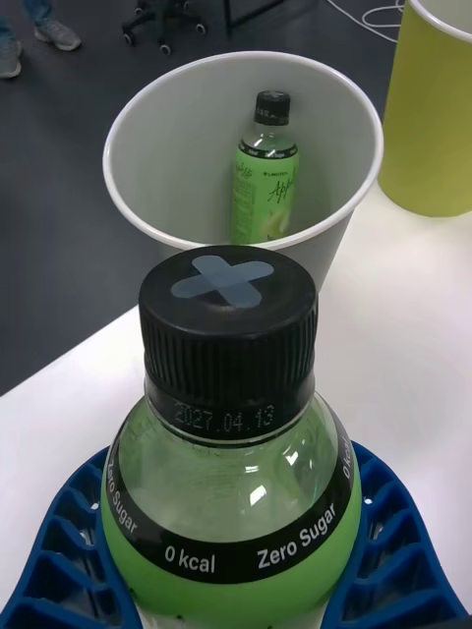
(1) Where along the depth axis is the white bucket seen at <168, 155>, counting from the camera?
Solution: 0.366 metres
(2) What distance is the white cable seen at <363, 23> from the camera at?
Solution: 1.848 metres
